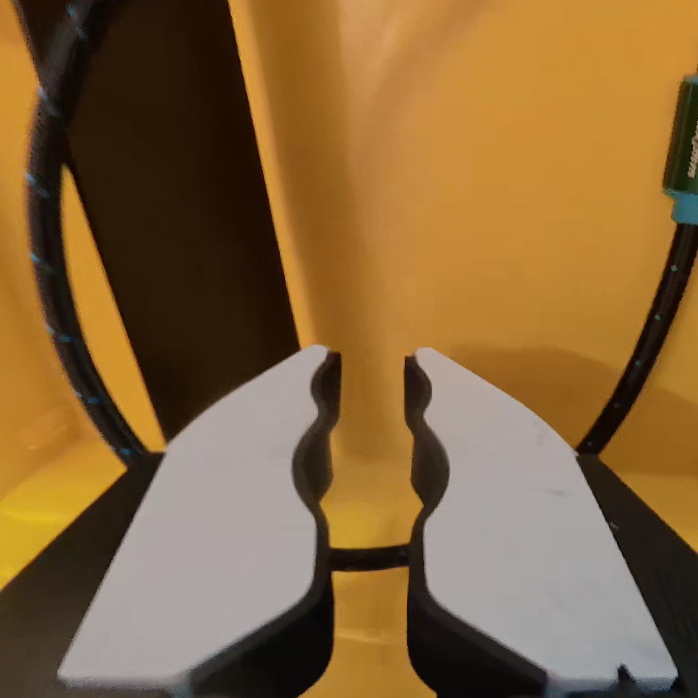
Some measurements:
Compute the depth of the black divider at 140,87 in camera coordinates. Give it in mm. 137
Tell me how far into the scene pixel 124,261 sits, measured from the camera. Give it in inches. 5.2
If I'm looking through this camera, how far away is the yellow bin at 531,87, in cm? 15.9
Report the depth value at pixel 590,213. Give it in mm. 167
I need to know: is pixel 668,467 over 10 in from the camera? no
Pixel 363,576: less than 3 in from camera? no
